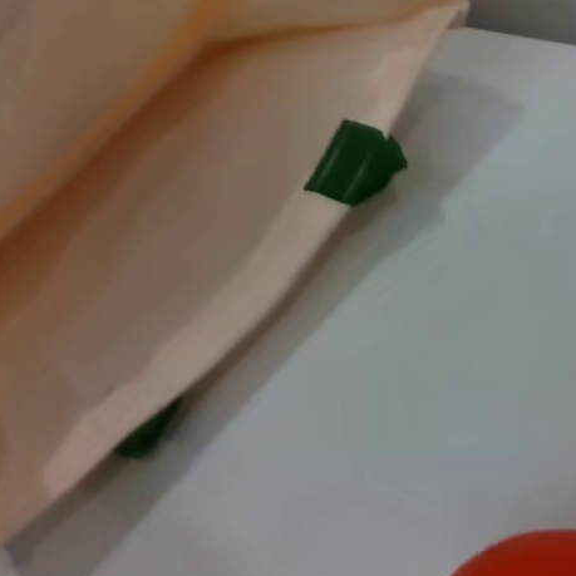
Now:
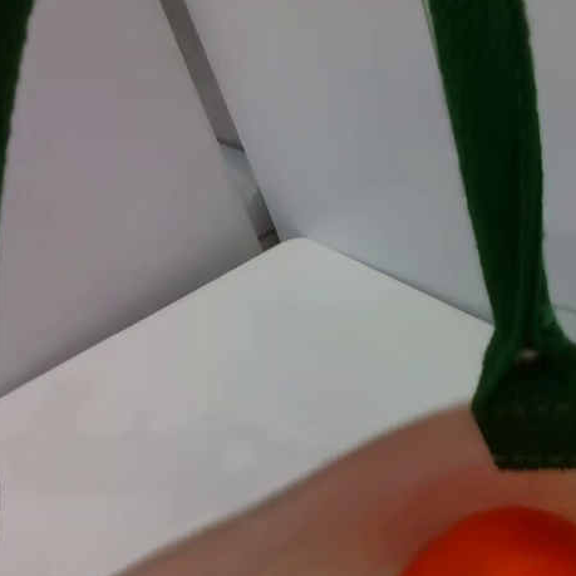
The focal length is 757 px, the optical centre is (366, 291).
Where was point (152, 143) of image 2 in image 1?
out of view
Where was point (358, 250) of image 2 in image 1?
out of view
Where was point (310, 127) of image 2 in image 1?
out of view
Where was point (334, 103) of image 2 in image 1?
out of view
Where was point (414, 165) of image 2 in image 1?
out of view
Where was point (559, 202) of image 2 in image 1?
out of view
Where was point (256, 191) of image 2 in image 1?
out of view
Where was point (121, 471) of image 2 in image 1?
out of view
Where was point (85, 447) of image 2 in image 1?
out of view
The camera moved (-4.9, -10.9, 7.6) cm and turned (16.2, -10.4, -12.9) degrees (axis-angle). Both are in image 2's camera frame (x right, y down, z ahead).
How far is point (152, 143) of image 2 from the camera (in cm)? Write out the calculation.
Match in image 1: out of view, so can't triangulate
Depth ≈ 75.8 cm
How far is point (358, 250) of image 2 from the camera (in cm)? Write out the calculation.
Match in image 1: out of view, so can't triangulate
Depth ≈ 71.8 cm
